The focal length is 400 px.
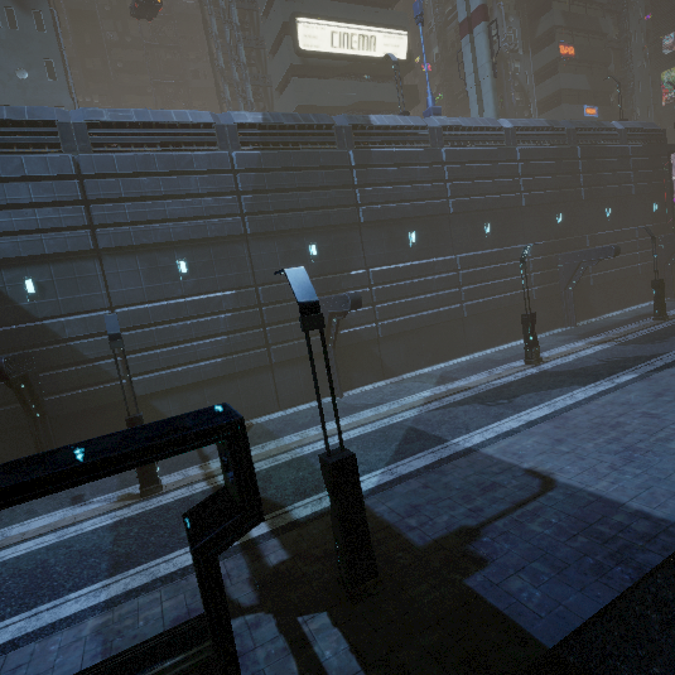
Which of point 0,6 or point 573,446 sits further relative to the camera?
point 0,6

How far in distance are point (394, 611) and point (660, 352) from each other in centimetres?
1818

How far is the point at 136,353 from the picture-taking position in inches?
637

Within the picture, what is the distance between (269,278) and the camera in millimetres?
18768

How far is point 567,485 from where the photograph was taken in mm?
9194

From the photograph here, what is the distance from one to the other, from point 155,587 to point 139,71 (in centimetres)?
6157

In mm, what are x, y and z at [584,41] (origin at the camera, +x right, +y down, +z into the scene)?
(25980, -31229, 43745)

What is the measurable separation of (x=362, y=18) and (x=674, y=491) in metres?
39.0

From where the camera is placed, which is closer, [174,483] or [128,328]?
[174,483]

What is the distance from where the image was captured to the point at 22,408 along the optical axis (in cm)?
1442

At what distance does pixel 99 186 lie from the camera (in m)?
15.4

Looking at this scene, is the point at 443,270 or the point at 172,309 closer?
the point at 172,309

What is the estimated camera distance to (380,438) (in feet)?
44.9

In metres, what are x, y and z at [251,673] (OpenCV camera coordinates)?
(-1.24, 4.82, 5.71)

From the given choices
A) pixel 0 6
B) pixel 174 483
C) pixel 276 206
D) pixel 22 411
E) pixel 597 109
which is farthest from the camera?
pixel 597 109

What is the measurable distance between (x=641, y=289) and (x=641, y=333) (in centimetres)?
1288

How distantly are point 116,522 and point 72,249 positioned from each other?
10263 mm

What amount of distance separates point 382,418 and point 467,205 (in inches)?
580

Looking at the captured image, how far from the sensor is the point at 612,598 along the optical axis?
6.07m

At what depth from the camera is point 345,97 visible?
33015 millimetres

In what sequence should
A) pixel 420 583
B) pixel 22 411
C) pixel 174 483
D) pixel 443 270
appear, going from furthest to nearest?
pixel 443 270 > pixel 22 411 > pixel 174 483 > pixel 420 583

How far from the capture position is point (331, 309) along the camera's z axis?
18.1 meters

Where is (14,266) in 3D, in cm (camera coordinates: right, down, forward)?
(-1184, -258, 1440)
